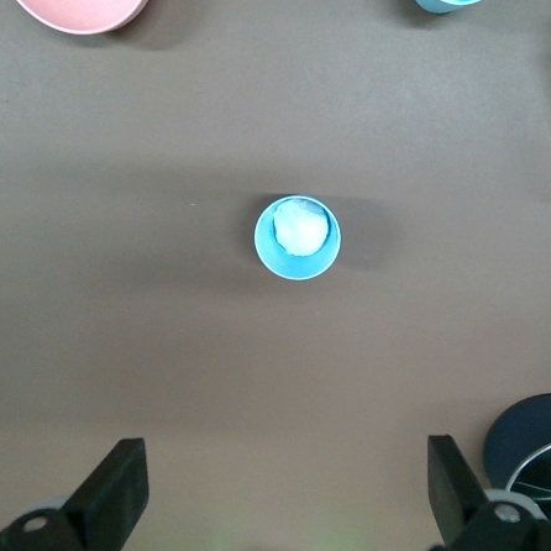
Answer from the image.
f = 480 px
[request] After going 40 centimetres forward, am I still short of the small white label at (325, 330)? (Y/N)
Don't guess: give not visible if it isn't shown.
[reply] not visible
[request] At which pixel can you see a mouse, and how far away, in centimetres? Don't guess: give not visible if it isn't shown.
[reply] not visible
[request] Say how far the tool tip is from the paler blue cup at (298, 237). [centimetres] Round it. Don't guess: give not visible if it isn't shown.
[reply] 34
